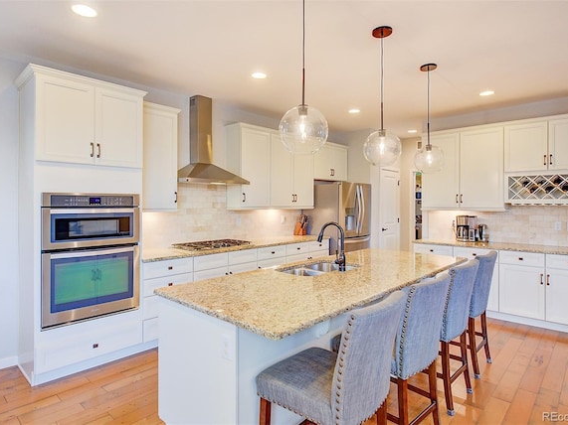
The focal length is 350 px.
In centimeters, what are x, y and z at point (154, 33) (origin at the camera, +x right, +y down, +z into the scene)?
(-95, -133, 263)

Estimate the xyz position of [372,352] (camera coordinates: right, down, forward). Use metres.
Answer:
(0.37, 0.58, 1.47)

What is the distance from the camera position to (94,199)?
295 centimetres

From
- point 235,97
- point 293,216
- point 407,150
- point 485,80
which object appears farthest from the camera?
point 407,150

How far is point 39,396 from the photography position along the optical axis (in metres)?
2.57

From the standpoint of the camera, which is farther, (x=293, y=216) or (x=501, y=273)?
(x=293, y=216)

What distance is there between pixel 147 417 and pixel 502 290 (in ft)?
13.0

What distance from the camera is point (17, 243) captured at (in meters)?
3.06

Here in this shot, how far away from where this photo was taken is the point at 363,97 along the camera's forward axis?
417 centimetres

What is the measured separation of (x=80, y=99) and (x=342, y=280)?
8.23 feet

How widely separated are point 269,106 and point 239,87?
31.0 inches

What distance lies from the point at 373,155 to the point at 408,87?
1.33 m

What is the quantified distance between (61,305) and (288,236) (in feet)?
10.3

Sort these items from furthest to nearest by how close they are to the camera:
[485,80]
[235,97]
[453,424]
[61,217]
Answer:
[235,97], [485,80], [61,217], [453,424]

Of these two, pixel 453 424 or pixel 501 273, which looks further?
pixel 501 273

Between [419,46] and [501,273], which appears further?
[501,273]

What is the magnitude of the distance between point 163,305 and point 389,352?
1251 millimetres

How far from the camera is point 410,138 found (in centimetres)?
654

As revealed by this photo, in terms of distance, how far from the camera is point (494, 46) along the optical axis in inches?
110

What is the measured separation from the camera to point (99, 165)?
3.00 meters

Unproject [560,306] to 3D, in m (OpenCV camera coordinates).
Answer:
(2.97, 1.01, 3.75)

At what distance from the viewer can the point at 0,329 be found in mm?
2988

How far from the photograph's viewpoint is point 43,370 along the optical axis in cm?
271
